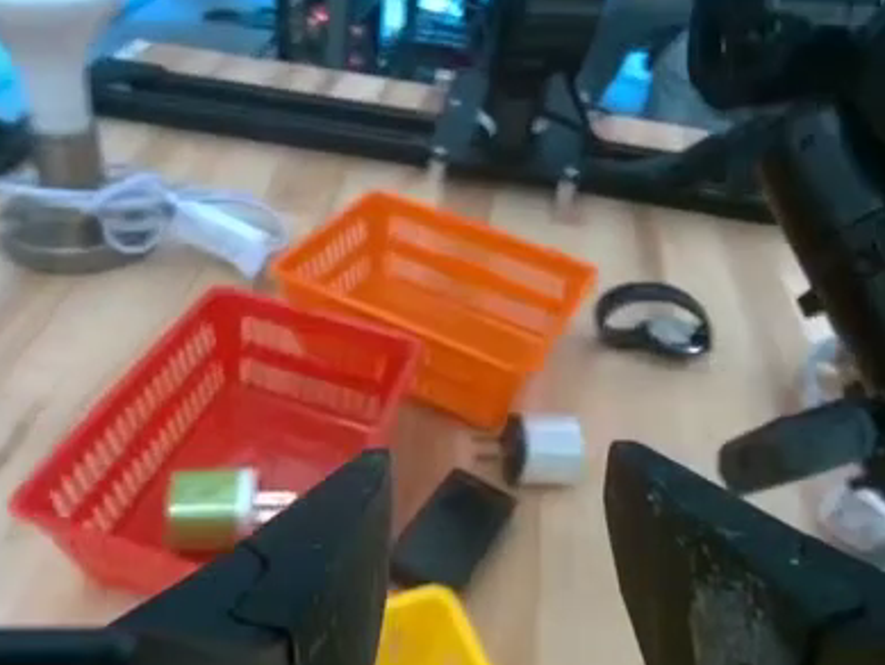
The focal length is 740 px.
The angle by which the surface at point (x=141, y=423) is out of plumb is 9 deg.
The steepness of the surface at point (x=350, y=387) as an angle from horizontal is 81 deg.
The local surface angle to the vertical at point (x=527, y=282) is 11 deg.
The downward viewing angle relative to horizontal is 39 deg.
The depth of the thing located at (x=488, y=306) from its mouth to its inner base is 0.053 m.
